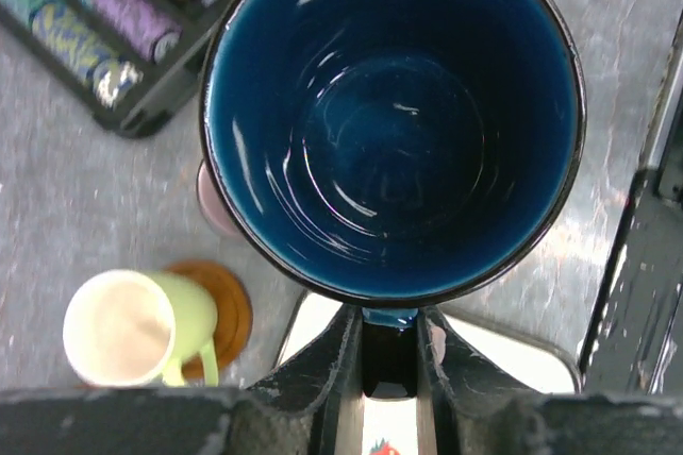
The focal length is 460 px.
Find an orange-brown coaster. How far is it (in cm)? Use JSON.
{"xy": [201, 271], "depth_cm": 42.2}
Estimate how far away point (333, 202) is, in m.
0.155
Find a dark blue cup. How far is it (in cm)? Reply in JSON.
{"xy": [393, 98], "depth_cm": 15.3}
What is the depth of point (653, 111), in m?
0.428
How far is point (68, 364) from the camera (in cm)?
43.2
